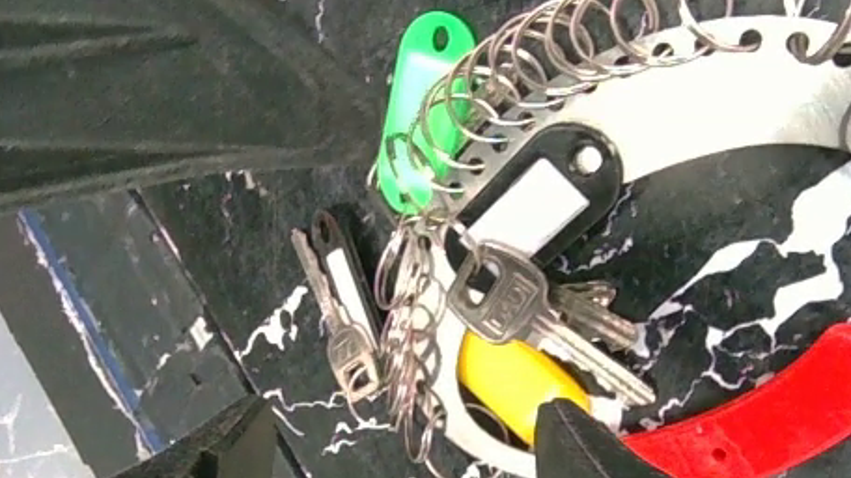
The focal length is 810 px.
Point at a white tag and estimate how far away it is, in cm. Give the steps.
Location: (542, 202)
Opposite edges: (506, 194), (551, 238)
Apparent size = sqrt((551 - 506)^2 + (238 - 194)^2) = 63 px
True size: about 1.4 cm
Depth = focal length * true size / apparent size = 810 * 1.4 / 63 = 18.0 cm
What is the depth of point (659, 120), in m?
0.16
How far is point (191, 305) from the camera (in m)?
0.28
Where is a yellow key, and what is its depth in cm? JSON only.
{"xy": [508, 374], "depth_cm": 19.5}
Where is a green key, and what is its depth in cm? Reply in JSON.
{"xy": [437, 40], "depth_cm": 19.3}
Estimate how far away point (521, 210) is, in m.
0.18
